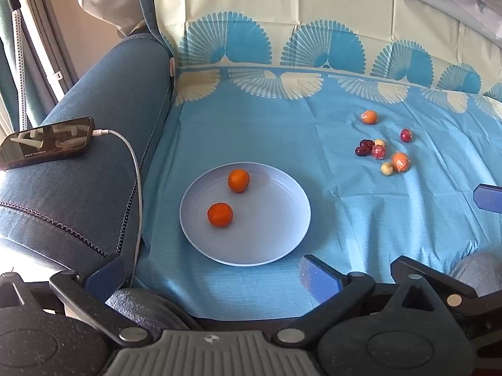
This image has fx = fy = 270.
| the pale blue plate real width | 20.0 centimeters |
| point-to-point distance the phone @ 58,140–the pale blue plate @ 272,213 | 34.0 centimeters |
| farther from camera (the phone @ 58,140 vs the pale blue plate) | the pale blue plate |
